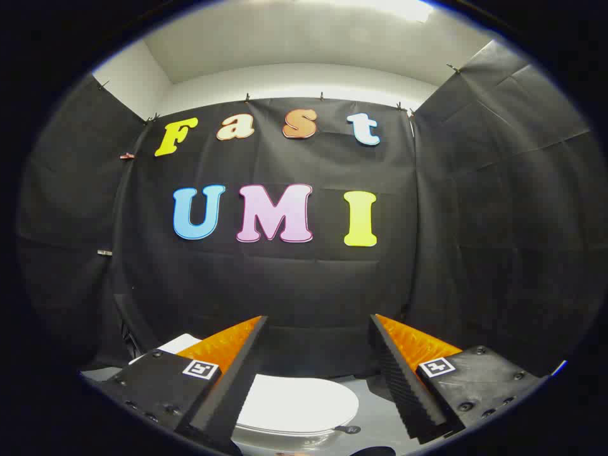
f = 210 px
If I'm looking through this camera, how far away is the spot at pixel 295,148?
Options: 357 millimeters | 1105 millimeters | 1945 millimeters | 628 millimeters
1105 millimeters
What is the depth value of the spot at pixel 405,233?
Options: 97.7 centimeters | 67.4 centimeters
97.7 centimeters
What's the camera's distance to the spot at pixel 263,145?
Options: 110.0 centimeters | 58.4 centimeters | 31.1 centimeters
110.0 centimeters
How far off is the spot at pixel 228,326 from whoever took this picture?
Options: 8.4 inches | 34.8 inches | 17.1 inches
34.8 inches
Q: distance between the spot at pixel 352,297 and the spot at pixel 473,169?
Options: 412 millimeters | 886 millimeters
886 millimeters
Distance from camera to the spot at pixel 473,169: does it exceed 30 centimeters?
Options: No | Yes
Yes
